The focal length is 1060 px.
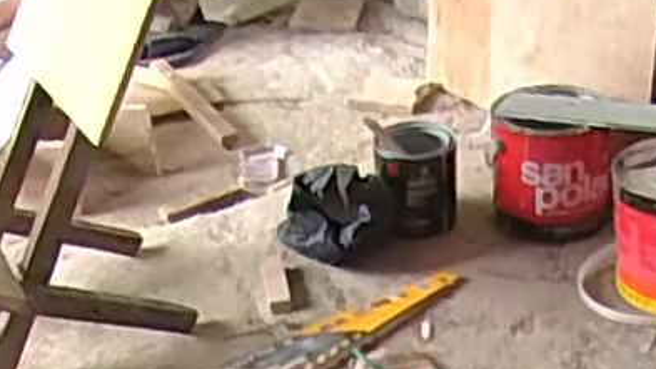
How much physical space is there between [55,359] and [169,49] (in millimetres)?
988

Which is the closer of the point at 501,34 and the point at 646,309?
the point at 646,309

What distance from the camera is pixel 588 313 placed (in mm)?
1220

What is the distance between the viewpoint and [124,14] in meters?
1.040

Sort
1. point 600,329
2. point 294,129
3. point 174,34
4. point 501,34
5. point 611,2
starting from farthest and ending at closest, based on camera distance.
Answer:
point 174,34, point 294,129, point 501,34, point 611,2, point 600,329

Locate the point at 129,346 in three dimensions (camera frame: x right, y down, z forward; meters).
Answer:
(-0.230, 0.187, 1.222)

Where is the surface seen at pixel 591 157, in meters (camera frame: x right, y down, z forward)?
(0.320, -0.032, 1.307)

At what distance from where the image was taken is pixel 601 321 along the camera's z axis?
1198 millimetres

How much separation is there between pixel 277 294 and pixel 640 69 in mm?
556

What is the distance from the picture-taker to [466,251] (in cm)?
137.2

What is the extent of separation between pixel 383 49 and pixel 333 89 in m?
0.163

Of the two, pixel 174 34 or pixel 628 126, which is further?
pixel 174 34

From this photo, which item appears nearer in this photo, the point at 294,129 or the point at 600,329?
the point at 600,329

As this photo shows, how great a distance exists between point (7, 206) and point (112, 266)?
0.595 feet

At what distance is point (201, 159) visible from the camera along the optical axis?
5.606ft

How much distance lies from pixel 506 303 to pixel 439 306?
0.254 ft

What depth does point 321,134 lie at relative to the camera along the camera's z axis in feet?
5.782

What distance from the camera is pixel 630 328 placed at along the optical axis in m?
1.181

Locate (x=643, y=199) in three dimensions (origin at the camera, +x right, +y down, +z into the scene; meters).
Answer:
(0.337, 0.016, 1.155)

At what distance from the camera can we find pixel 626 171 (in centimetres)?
121.8

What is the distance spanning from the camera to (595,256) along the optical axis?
51.35 inches

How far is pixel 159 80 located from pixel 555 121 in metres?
0.839

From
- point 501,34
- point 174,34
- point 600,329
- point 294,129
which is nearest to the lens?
point 600,329
